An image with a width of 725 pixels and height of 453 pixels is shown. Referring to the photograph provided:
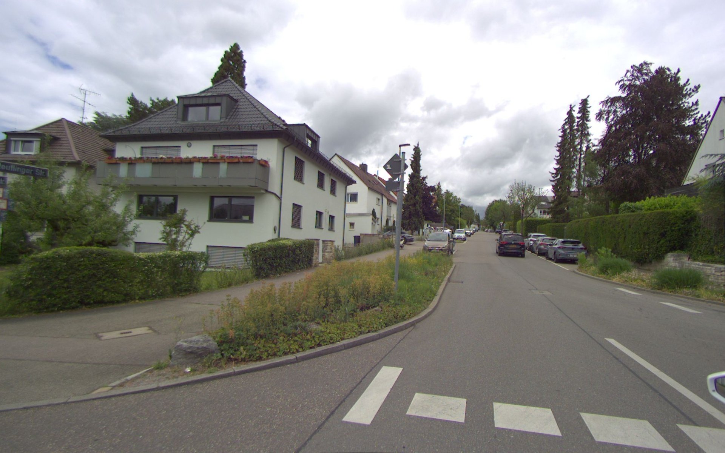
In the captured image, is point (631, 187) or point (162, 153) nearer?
point (162, 153)

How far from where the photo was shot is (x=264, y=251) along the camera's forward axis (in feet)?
42.1

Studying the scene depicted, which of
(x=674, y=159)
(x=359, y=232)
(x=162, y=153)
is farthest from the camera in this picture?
(x=674, y=159)

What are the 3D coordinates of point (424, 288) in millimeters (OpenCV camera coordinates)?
(1483, 1429, 9284)

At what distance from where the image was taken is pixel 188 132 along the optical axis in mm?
21127

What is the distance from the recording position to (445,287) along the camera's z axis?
10.9 meters

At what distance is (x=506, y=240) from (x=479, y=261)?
7.03 metres

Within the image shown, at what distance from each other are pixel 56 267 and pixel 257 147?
13.6 m

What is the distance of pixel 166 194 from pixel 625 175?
140 ft

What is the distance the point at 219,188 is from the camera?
20725mm

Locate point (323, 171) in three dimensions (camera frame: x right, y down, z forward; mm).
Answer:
(-3177, -4120, 27846)

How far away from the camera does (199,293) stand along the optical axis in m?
9.28

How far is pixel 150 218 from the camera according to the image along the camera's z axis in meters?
21.6

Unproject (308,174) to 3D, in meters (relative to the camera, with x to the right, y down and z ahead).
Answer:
(-3.80, -3.55, 25.02)

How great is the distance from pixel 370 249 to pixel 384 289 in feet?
58.5

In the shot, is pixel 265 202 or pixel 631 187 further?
pixel 631 187

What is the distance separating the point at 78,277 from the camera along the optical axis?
7.91 m

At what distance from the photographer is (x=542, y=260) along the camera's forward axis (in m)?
21.0

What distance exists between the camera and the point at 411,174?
52572mm

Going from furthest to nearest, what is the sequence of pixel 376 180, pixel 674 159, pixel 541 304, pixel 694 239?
pixel 376 180, pixel 674 159, pixel 694 239, pixel 541 304

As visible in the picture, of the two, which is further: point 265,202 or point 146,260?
point 265,202

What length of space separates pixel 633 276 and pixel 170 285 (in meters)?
15.3

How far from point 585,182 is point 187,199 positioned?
4695 cm
